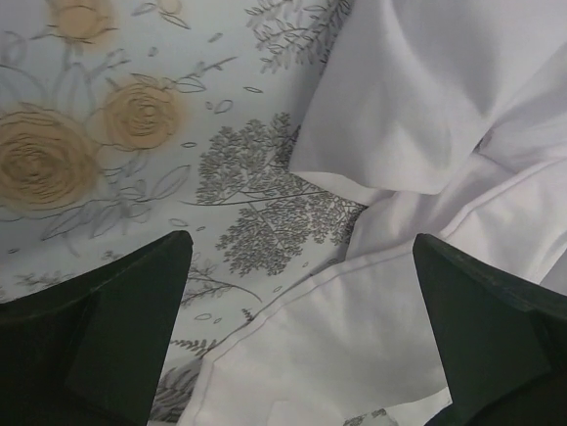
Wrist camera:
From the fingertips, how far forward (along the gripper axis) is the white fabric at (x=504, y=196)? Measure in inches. about 1.9 in
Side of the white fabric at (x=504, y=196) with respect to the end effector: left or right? right
